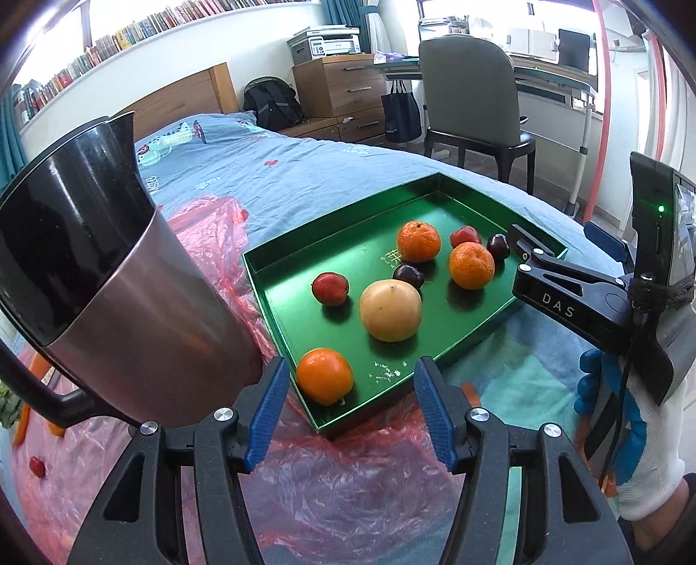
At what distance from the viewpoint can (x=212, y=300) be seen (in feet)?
0.596

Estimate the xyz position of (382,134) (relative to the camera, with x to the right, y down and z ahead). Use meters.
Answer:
(0.236, -1.128, 1.639)

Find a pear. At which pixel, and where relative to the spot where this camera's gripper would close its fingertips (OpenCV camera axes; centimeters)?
[390, 310], offset (3.2, -2.2, 6.9)

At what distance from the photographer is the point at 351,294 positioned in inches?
10.31

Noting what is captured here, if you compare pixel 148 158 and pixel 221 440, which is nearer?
pixel 221 440

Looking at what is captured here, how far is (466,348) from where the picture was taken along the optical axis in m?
0.191

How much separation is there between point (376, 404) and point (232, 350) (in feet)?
0.376

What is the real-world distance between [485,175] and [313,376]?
5.866 ft

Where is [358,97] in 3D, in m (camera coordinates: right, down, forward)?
(0.061, -1.267, 1.382)

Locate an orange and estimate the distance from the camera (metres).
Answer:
[324, 376], 0.175 metres

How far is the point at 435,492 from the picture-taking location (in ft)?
0.415

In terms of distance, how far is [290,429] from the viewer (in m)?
0.178

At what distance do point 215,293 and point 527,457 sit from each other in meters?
0.218

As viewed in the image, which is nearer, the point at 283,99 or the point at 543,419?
the point at 543,419

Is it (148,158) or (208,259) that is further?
(148,158)

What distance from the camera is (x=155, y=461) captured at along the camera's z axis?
4.8 centimetres

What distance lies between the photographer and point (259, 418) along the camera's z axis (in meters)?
0.078

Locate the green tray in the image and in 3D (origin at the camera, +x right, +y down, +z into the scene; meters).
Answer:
[279,304], at (-0.072, 0.012, 0.270)

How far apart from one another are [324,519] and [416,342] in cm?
15.5

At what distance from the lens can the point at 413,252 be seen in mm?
258
